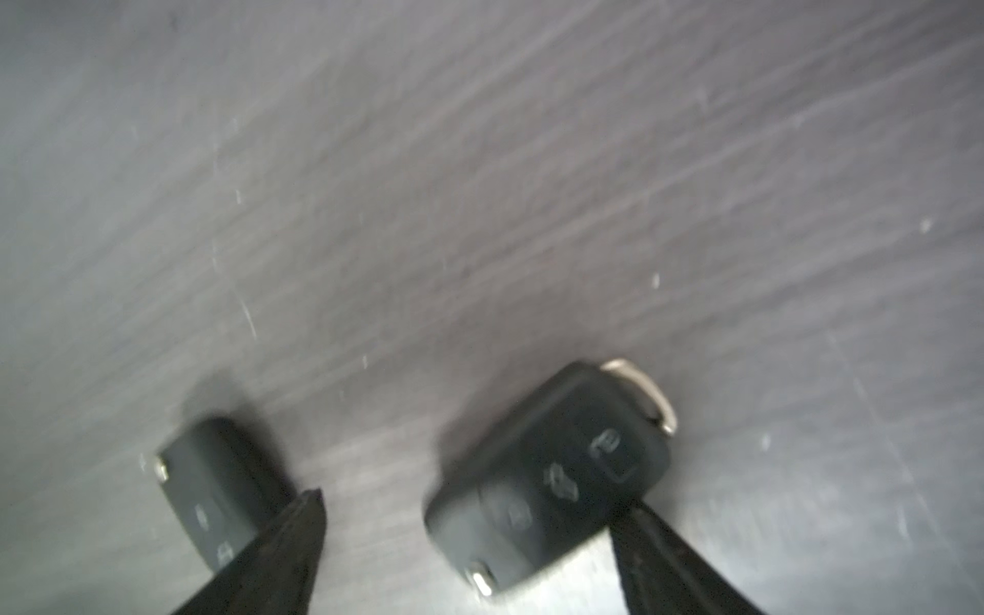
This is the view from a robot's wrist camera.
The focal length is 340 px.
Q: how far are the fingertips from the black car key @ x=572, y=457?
~0.029 m.

